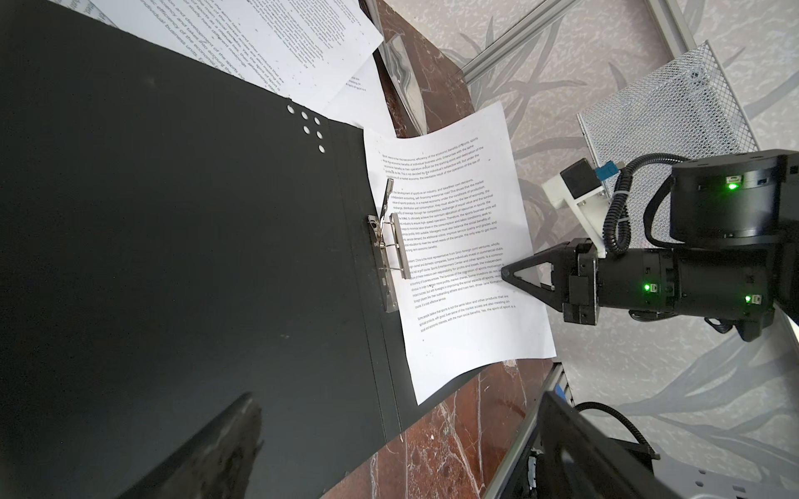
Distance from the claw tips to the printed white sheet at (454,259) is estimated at 275 millimetres.
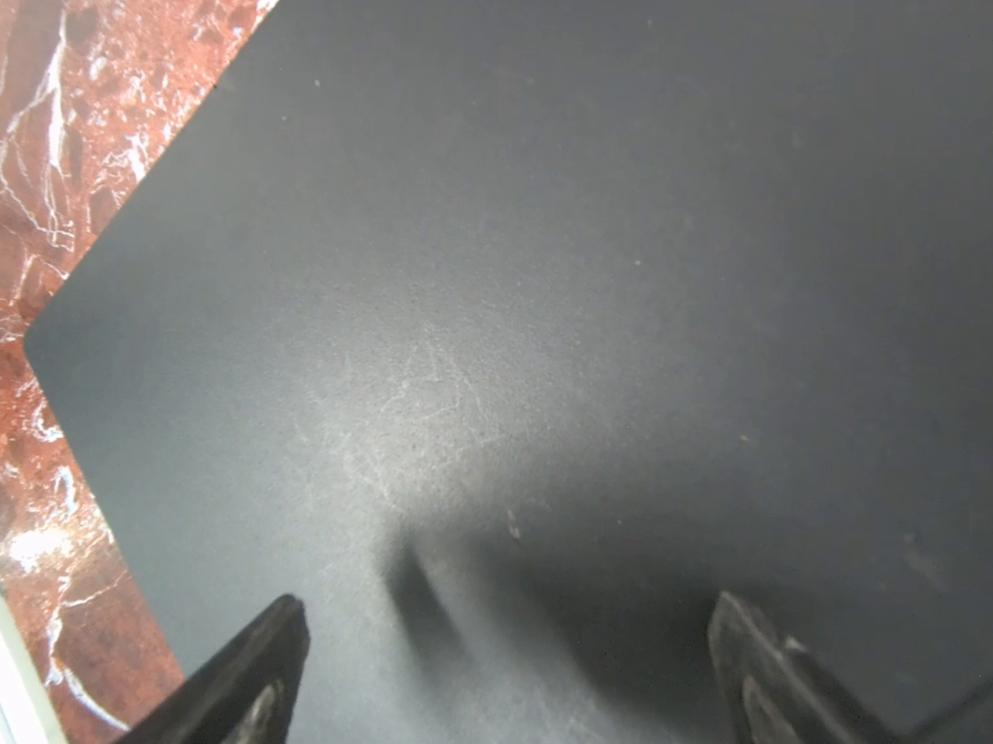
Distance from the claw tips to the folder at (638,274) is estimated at 77 millimetres.
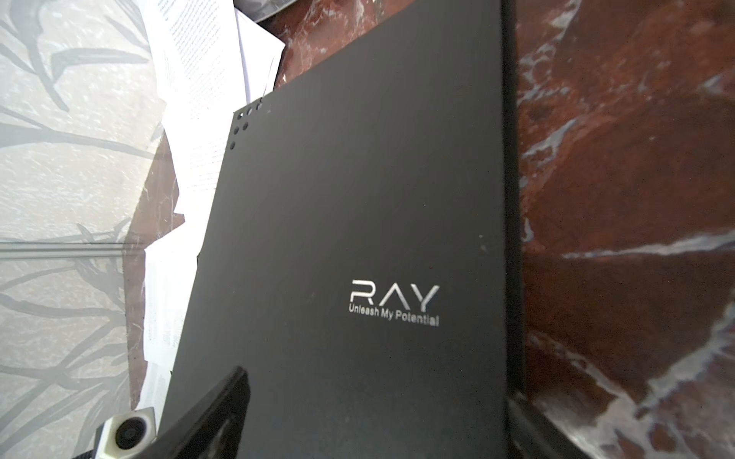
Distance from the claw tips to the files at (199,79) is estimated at 399 millimetres.
